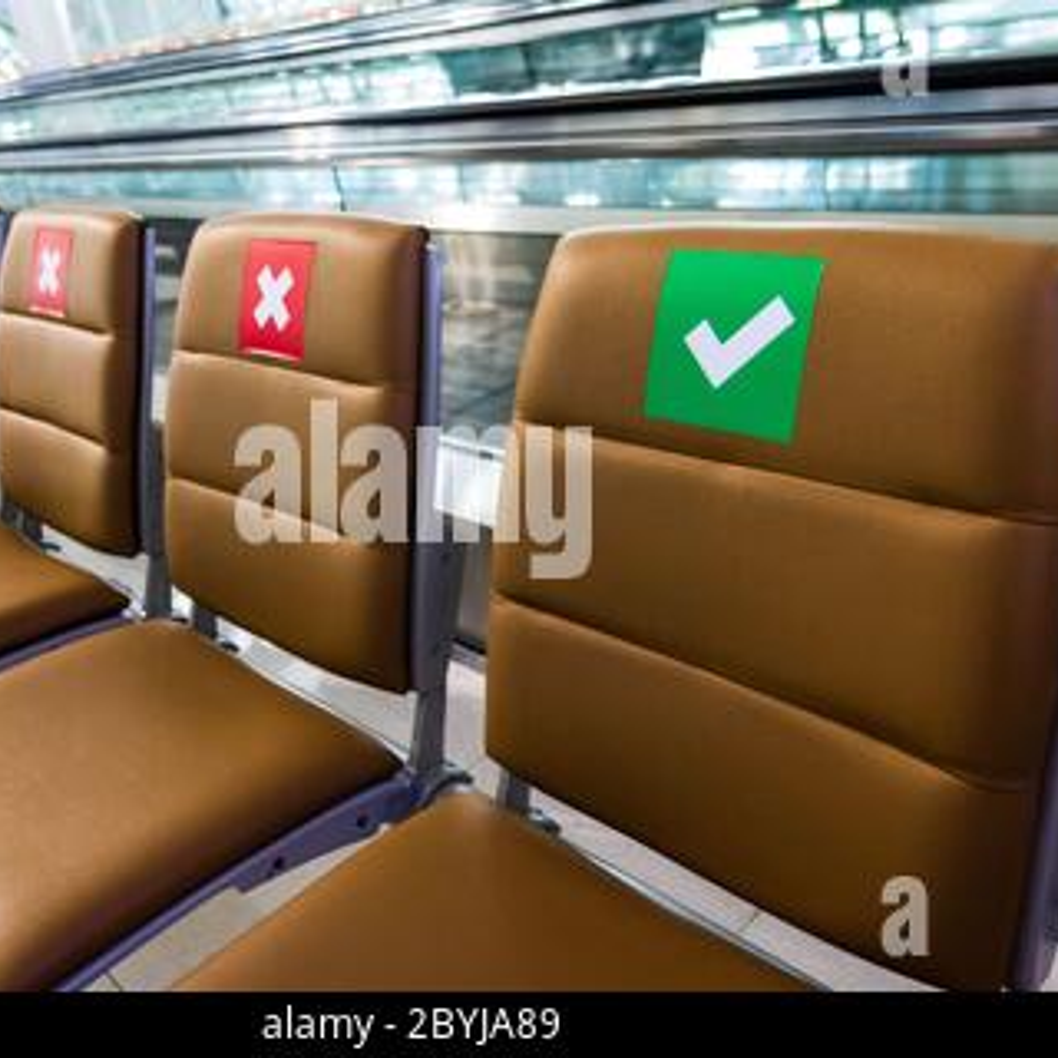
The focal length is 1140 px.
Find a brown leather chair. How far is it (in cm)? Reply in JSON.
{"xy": [775, 639], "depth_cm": 84.9}
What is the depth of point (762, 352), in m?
0.821
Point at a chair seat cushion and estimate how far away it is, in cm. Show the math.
Location: (481, 920)
Opposite edges: (203, 967), (798, 986)
Size in the image = sqrt((798 - 203)^2 + (986 - 967)^2) = 595 px
Real size ≈ 49.0 cm
Depth = focal length * real size / size in the image = 1140 * 49.0 / 595 = 93.9 cm
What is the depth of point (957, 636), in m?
0.752
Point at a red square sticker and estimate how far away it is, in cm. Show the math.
Location: (276, 299)
Opposite edges: (269, 355), (282, 243)
Size in the image = sqrt((282 - 269)^2 + (355 - 243)^2) = 113 px
Real size ≈ 11.9 cm
Depth = focal length * real size / size in the image = 1140 * 11.9 / 113 = 120.1 cm
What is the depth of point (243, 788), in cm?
110.5
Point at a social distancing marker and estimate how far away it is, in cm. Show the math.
Location: (732, 342)
Opposite edges: (705, 428), (762, 256)
Size in the image = sqrt((762 - 705)^2 + (428 - 256)^2) = 181 px
Real size ≈ 13.3 cm
Depth = focal length * real size / size in the image = 1140 * 13.3 / 181 = 83.8 cm
